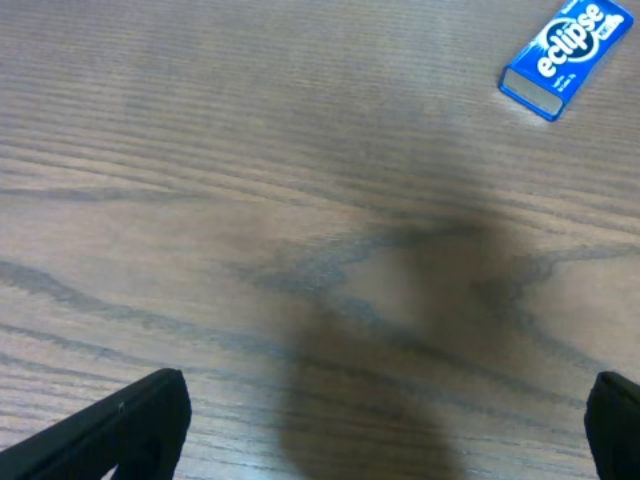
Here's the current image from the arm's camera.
If we only count the gripper's forward direction, how far is the blue Eclipse gum pack from the fingertips? -> 17.1cm
In the gripper's own frame, what is the left/right and up/down move toward the blue Eclipse gum pack? -> 8.3cm to the right and 5.0cm up
